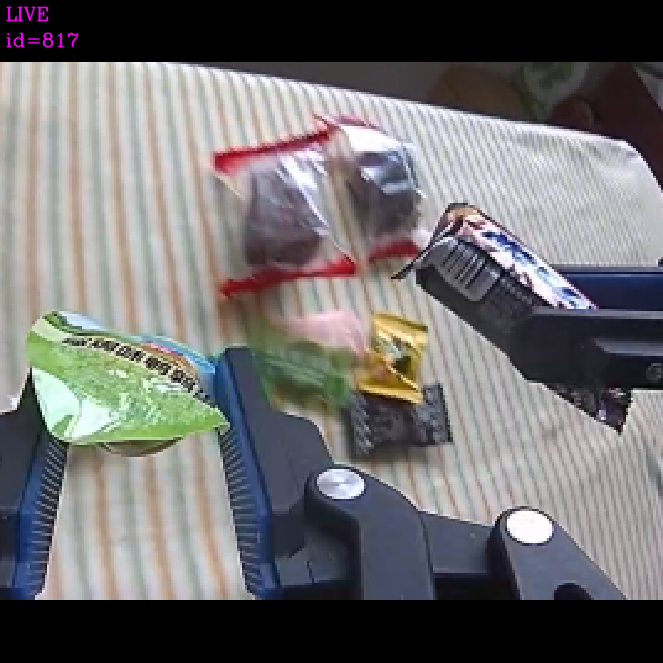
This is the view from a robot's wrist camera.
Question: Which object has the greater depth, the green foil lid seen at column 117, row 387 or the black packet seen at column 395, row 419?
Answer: The black packet.

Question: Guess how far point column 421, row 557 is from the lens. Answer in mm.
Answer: ~75 mm.

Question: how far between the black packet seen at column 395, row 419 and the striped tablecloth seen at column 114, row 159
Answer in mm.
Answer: ~166 mm.

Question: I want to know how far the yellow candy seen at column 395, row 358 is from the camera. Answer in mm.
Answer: ~278 mm.

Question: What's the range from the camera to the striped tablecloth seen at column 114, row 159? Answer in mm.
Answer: ~255 mm.

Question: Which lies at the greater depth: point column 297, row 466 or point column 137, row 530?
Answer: Point column 137, row 530.

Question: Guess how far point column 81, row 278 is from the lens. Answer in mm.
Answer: ~226 mm.

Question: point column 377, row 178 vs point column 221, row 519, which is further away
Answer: Point column 377, row 178.

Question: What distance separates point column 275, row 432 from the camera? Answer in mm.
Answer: ~97 mm.

